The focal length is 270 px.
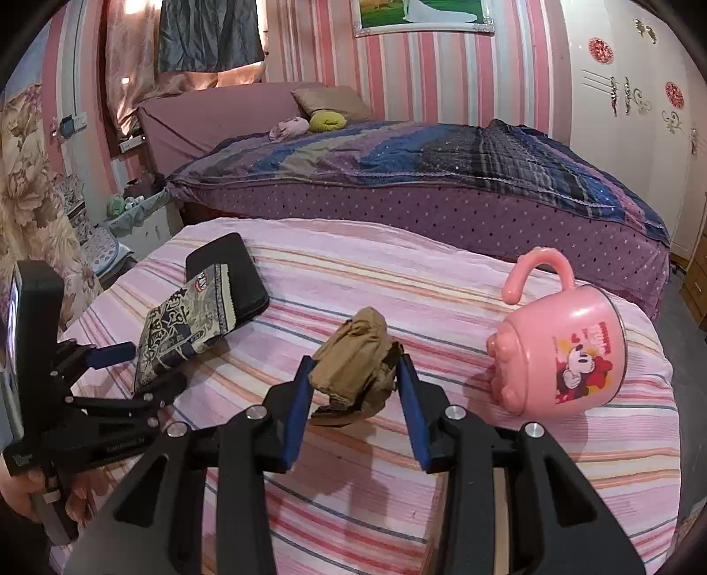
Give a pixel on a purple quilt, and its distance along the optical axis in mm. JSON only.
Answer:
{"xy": [442, 177], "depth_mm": 600}

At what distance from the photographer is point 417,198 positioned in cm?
63.6

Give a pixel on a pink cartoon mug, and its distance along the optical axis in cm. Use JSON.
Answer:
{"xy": [570, 350], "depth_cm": 9.7}

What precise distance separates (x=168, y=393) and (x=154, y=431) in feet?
0.150

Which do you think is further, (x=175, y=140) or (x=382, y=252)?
(x=175, y=140)

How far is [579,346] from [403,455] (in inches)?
4.27

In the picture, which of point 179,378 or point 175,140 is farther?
point 175,140

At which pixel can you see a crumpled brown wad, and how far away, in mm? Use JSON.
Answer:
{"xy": [354, 354], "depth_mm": 101}

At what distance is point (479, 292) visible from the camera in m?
0.212

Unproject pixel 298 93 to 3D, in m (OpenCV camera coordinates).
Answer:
(-0.479, -1.706, 1.875)

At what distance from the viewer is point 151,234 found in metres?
1.064

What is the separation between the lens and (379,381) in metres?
0.103

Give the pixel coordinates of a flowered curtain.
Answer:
[27,177]

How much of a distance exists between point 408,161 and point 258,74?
1812 mm

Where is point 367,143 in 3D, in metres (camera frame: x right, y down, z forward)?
(0.047, -0.505, 0.846)

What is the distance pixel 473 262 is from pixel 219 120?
183.0cm

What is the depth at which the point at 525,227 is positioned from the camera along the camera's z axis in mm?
540

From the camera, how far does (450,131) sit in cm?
121.9

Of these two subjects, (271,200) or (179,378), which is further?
(271,200)

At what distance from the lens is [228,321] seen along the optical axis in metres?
0.196

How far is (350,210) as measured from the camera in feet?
2.436
